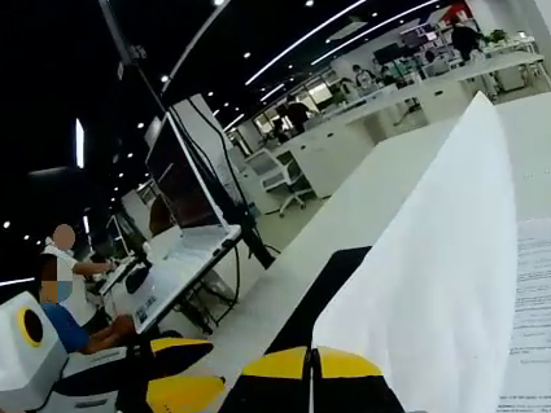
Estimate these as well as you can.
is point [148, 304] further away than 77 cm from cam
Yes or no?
No
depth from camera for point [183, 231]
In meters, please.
0.721
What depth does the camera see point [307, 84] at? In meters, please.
5.412
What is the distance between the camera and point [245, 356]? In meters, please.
0.365
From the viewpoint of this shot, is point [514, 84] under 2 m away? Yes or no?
No
